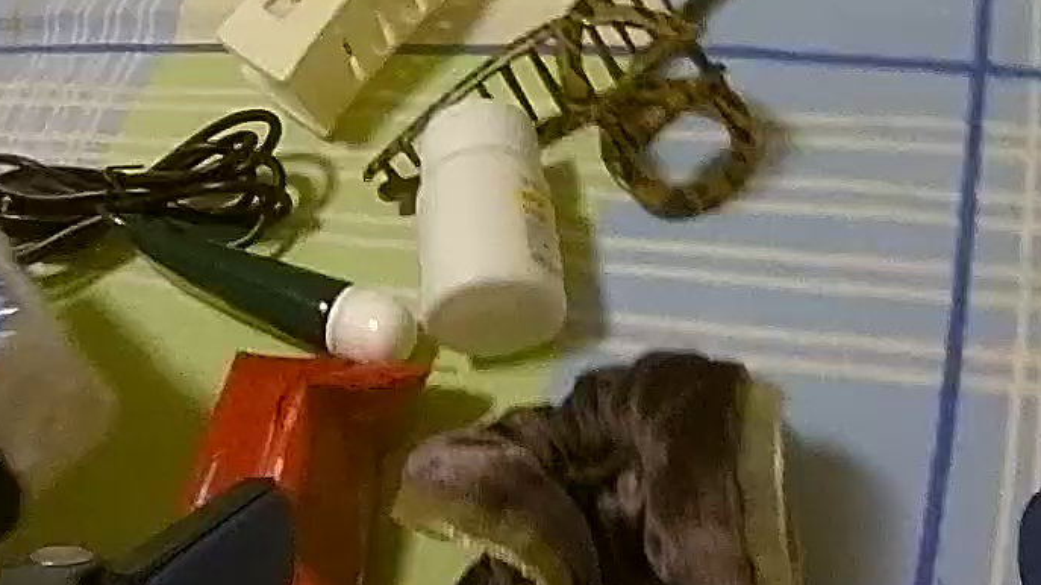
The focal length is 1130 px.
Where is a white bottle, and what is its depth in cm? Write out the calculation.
Pixel: (487, 223)
Edges: (482, 97), (496, 360)
Span in pixels = sqrt((496 - 482)^2 + (360 - 97)^2) = 263 px
Physical span: about 5.4 cm
Depth = focal length * physical span / span in pixels = 1130 * 5.4 / 263 = 23.2 cm
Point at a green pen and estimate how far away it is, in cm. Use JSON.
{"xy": [265, 285], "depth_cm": 22.8}
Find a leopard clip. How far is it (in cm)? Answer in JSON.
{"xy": [643, 67], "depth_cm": 25.0}
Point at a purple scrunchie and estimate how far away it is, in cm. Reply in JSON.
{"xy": [631, 506], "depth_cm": 16.7}
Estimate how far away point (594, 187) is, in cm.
24.3
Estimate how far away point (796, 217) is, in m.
0.228
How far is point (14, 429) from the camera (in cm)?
17.4
